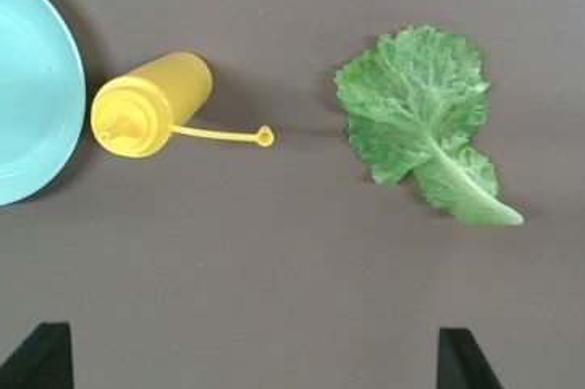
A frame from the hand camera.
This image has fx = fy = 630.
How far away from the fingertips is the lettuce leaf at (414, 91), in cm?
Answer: about 32.9 cm
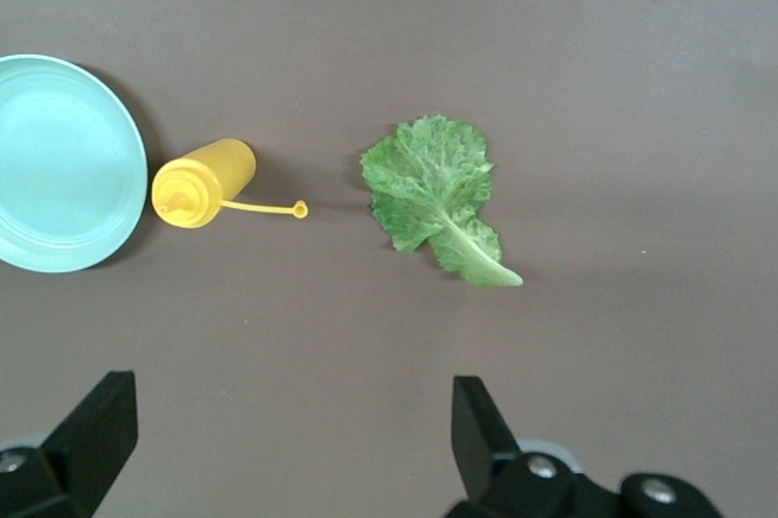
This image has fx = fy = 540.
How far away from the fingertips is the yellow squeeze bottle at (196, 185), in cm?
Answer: about 21.3 cm
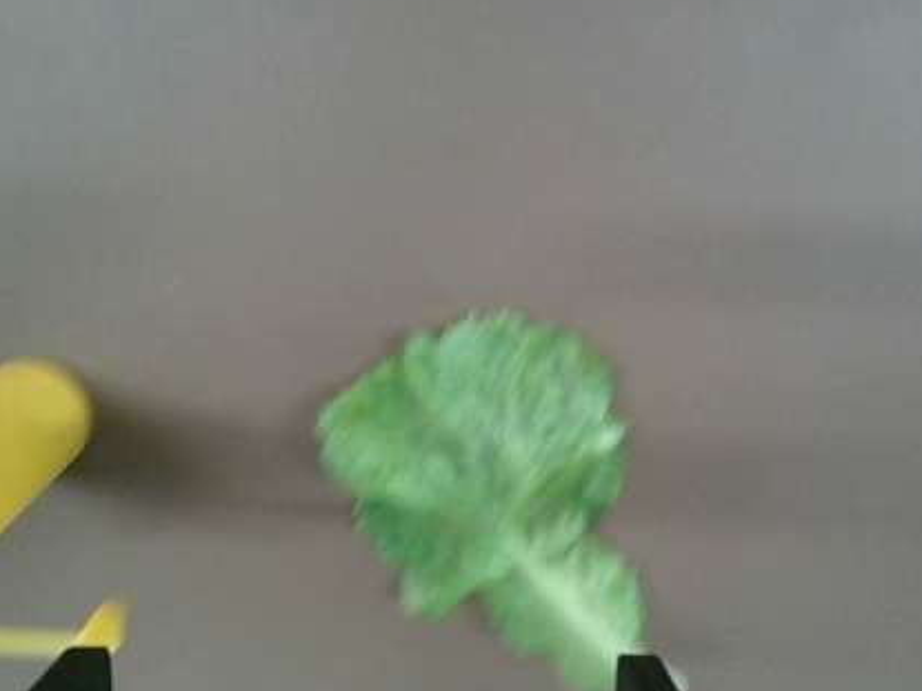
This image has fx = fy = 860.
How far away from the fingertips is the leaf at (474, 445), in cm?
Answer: about 16.7 cm
